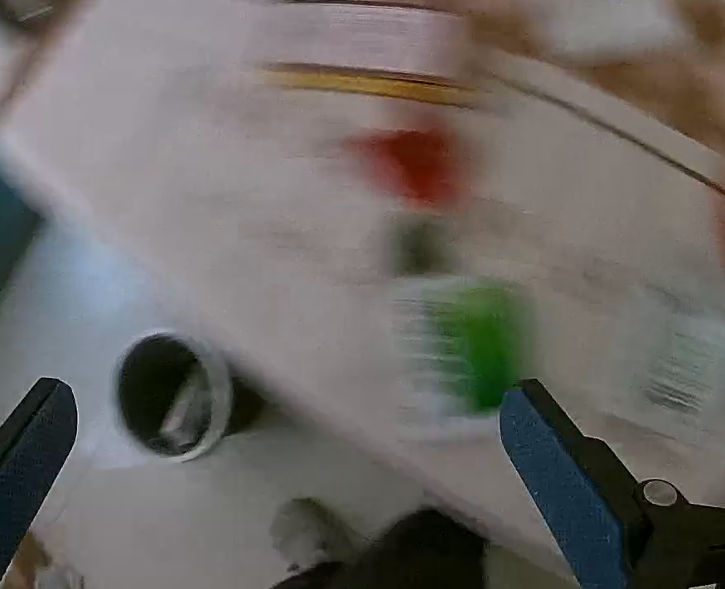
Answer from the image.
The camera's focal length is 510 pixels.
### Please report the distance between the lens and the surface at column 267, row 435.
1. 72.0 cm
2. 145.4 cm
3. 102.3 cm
3

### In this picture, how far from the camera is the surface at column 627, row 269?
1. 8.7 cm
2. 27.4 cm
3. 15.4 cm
2

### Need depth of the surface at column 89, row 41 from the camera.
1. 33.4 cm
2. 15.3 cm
1

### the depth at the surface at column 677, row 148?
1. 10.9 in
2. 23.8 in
1

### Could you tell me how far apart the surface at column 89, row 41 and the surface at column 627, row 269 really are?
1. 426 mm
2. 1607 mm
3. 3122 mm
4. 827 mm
1

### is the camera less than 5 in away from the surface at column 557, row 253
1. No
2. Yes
1

